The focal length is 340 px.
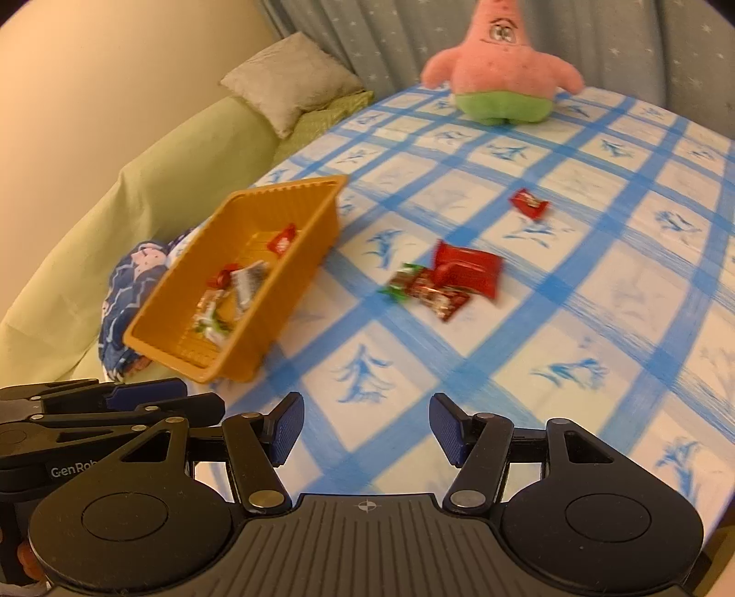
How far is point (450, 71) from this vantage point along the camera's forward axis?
409 millimetres

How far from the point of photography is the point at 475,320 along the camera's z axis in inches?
10.74

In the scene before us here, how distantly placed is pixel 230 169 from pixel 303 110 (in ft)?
1.26

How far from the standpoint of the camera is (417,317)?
0.30 metres

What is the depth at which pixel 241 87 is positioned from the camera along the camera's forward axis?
3.508 ft

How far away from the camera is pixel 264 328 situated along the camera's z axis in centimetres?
31.2

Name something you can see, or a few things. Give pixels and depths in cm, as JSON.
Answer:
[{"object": "snacks", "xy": [443, 280], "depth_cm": 28.4}, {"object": "tray", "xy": [294, 257], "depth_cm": 32.6}]

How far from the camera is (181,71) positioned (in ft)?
3.55

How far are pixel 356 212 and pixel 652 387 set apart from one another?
38.0cm

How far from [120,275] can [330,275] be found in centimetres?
111.8

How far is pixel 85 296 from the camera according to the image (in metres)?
1.13

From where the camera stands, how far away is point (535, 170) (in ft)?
1.17

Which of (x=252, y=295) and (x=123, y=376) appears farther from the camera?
(x=123, y=376)

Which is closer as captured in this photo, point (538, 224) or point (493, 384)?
point (493, 384)

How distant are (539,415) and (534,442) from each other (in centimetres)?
15.0

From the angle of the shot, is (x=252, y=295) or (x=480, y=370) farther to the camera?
(x=252, y=295)

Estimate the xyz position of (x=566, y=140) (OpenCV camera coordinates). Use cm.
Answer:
(28.2, -25.2, 37.9)

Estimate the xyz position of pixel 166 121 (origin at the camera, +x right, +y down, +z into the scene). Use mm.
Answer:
(-903, -882, 1161)
